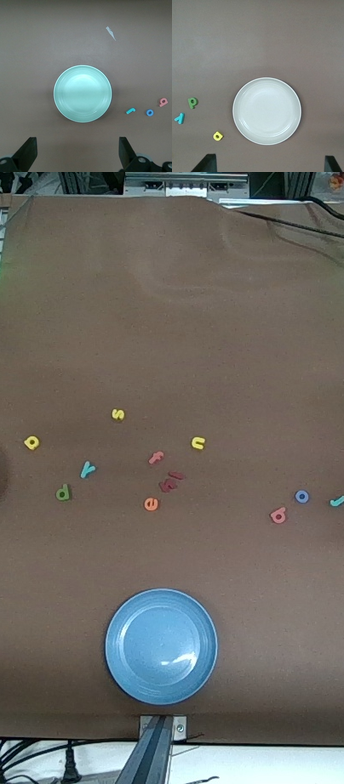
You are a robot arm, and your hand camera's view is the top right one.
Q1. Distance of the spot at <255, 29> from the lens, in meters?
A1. 0.548 meters.

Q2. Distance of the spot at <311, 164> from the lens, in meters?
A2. 0.539 meters.

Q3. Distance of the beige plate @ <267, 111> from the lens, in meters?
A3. 0.549 meters.

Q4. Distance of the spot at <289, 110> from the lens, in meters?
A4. 0.536 meters.

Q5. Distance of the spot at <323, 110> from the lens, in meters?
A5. 0.524 meters.

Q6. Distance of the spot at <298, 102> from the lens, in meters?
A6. 0.514 meters.

